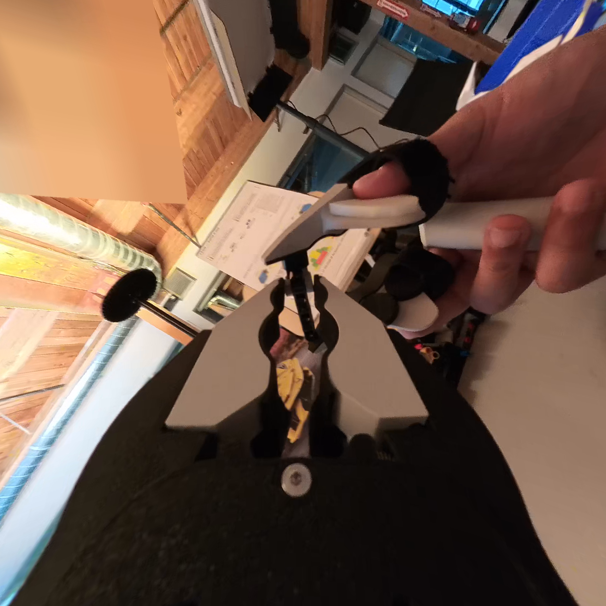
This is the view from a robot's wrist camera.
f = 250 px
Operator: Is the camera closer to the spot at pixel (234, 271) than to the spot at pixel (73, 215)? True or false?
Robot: True
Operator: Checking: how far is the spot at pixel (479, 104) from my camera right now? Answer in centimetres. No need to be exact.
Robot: 12
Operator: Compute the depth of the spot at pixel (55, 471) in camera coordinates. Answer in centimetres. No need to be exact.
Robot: 351
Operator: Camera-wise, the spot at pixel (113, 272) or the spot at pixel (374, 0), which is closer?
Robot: spot at pixel (113, 272)
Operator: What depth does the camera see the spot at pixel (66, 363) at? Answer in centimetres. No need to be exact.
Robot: 371
